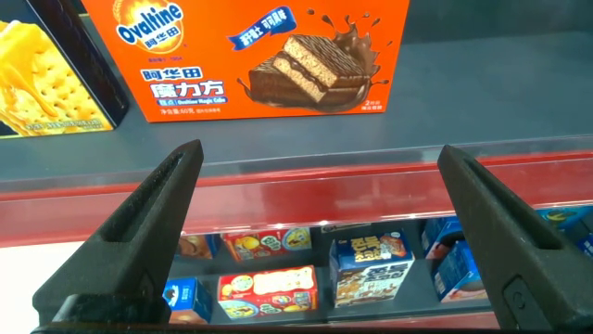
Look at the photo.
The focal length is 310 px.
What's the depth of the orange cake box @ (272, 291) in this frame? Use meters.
Approx. 0.42 m
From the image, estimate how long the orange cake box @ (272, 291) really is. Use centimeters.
Approx. 14 cm
